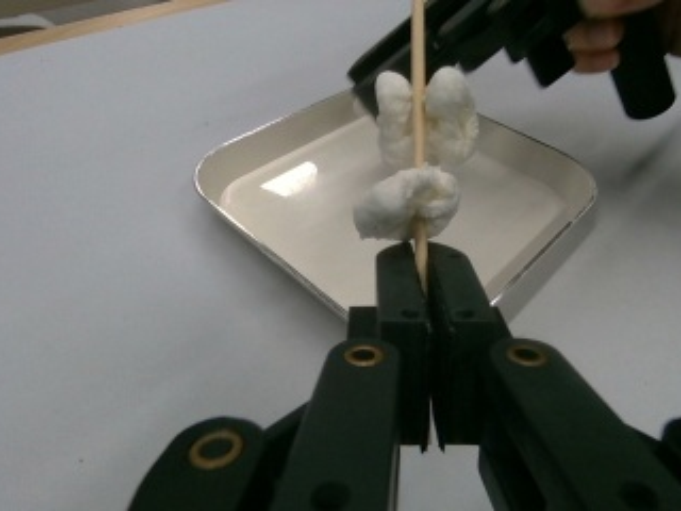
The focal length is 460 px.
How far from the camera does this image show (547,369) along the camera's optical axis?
6.2 cm

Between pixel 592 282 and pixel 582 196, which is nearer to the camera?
pixel 592 282

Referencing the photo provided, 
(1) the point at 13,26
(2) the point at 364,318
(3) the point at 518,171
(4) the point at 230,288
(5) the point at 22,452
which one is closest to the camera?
(2) the point at 364,318

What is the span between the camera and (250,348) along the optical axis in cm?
17.2

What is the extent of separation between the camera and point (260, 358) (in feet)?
0.554

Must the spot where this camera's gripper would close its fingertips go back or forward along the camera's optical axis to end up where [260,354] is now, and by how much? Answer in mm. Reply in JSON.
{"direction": "forward", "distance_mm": 58}

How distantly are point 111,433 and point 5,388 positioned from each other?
4.3cm

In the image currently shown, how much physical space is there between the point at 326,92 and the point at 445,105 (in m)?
0.230

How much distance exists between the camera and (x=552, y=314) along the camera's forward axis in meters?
0.182

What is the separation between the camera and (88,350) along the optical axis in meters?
0.172

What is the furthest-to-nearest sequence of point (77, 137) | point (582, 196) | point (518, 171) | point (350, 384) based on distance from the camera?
point (77, 137) → point (518, 171) → point (582, 196) → point (350, 384)

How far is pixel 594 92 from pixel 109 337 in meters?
0.337

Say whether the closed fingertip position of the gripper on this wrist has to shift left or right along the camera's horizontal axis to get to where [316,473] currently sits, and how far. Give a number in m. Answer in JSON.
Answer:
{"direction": "left", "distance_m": 0.020}

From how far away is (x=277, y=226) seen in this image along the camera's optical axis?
0.706 ft

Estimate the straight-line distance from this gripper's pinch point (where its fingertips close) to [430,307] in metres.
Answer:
0.026

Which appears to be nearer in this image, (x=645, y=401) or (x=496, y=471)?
(x=496, y=471)

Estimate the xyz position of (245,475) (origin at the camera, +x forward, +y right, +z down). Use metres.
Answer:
(0.053, -0.011, 0.025)

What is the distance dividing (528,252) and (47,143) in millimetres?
262

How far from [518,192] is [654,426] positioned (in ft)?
0.410

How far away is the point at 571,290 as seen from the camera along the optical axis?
0.624ft

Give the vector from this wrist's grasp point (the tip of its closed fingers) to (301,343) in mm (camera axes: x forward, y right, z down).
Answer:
(60, -31, 25)

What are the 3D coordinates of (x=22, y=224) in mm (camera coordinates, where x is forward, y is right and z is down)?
(219, -145, -14)

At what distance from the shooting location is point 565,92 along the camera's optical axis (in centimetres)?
31.7

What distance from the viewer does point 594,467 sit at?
0.150ft

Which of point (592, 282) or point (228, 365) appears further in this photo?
point (592, 282)

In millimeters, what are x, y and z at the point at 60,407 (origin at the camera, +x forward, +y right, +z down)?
(157, -92, 50)

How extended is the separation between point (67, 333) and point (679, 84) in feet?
1.373
